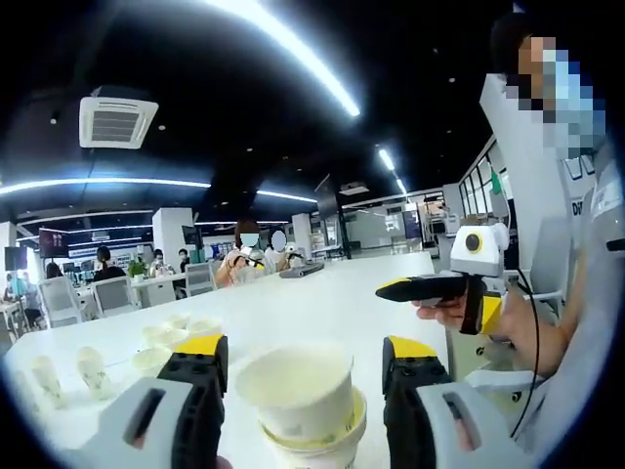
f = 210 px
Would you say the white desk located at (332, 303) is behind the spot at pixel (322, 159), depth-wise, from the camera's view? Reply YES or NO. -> NO
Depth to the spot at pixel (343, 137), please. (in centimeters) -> It's roughly 313.4 cm from the lens.
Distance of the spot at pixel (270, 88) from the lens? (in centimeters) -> 176.8 cm, roughly.
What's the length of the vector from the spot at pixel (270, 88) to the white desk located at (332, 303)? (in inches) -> Best guess: 90.1 in.
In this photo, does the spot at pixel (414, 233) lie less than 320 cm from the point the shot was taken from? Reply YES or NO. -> NO
